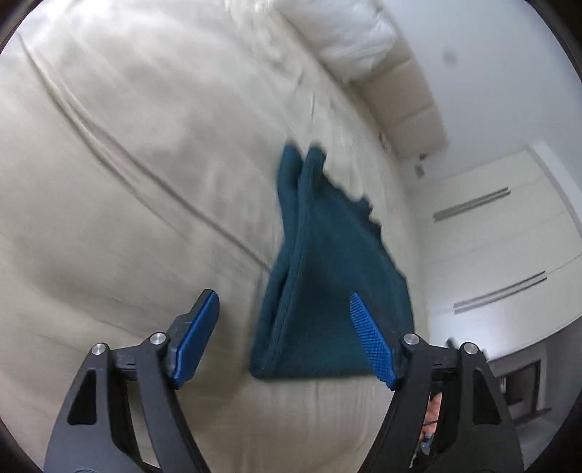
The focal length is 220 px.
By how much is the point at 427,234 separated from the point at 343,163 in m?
2.111

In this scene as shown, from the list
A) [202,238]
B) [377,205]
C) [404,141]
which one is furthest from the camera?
[404,141]

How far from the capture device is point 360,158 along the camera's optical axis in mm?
545

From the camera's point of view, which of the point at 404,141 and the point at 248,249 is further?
the point at 404,141

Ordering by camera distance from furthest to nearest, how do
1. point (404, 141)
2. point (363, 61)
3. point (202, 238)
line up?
point (404, 141), point (363, 61), point (202, 238)

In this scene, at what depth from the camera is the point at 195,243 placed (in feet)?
0.372

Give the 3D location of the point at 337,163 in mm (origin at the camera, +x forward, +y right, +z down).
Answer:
(355, 86, -117)

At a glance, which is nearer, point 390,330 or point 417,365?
point 417,365

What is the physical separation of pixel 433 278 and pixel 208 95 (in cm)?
220.9

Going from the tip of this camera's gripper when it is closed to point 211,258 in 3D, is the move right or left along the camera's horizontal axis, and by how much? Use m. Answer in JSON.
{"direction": "left", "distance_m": 0.041}

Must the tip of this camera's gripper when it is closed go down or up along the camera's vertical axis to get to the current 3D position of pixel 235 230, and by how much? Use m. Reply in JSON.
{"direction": "up", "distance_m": 0.037}

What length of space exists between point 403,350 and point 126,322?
0.109m

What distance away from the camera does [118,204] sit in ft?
0.264

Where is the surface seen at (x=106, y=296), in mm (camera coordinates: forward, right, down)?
(66, -72, 25)

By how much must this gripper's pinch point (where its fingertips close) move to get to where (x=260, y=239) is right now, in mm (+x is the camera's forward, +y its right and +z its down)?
(24, -17, -31)

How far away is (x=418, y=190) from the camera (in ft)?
7.582

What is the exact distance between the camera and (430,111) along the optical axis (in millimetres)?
1439

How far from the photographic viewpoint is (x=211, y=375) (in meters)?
0.097

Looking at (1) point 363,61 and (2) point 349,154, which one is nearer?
(2) point 349,154

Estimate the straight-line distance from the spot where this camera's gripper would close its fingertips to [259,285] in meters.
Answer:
0.023

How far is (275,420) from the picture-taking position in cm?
11.4

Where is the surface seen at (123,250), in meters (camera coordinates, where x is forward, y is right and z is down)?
(0.079, -0.070, 0.007)

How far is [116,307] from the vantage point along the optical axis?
0.069m

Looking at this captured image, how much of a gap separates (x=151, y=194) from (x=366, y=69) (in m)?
1.101

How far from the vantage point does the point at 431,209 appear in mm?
2086

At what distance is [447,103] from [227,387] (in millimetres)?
2394

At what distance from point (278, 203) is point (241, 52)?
0.710 ft
